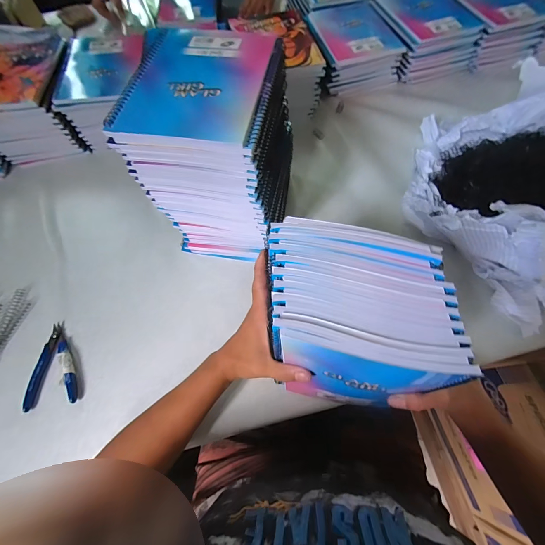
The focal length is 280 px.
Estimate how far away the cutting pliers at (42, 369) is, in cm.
41.0
